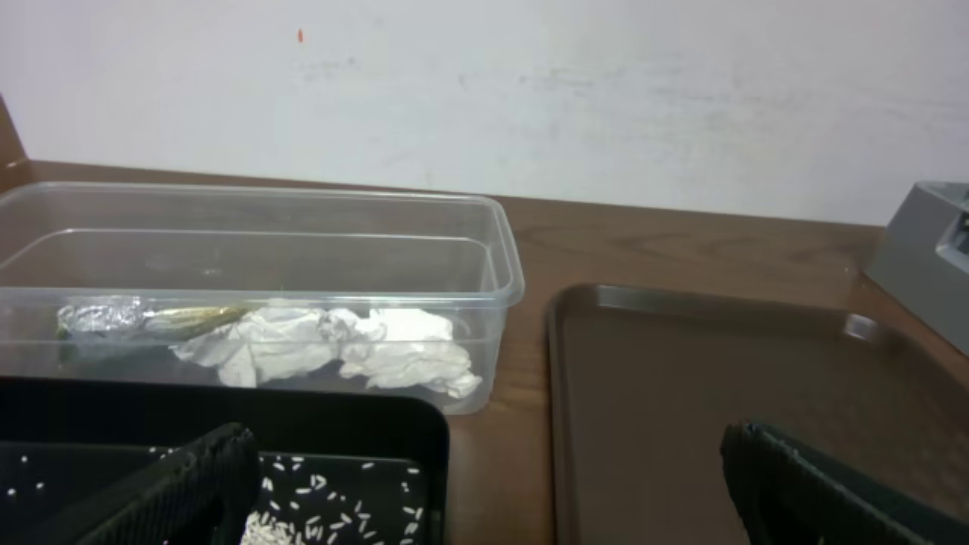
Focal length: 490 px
Tool tip moves 110 mm along its heading. Still short of the brown serving tray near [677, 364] afterwards? Return a boolean.
True
need to line the fingers up with the brown serving tray, which way, left or right?
Right.
